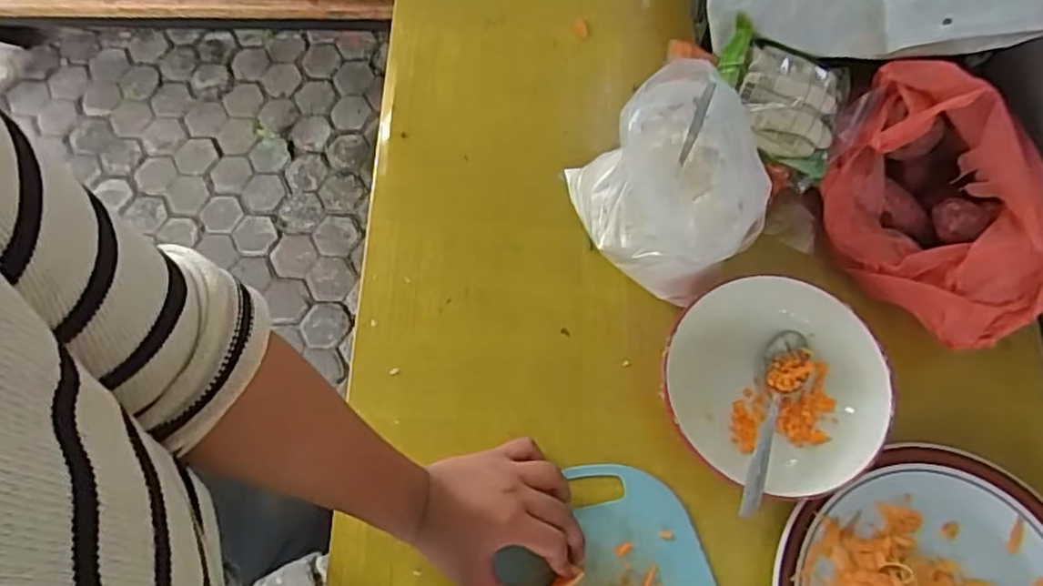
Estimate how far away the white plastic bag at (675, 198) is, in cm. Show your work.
Edge pixels: (741, 101), (595, 248)
Real size ≈ 16.7 cm
Size in the image = √((741 - 595)² + (248 - 101)²) = 207 px
Focal length ≈ 670 px
Depth = focal length · real size / size in the image = 670 · 16.7 / 207 = 54.1 cm
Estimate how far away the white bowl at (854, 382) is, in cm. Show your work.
Edge pixels: (664, 386), (892, 386)
Real size ≈ 18.4 cm
Size in the image = 892 - 664 = 228 px
Depth = focal length · real size / size in the image = 670 · 18.4 / 228 = 54.1 cm
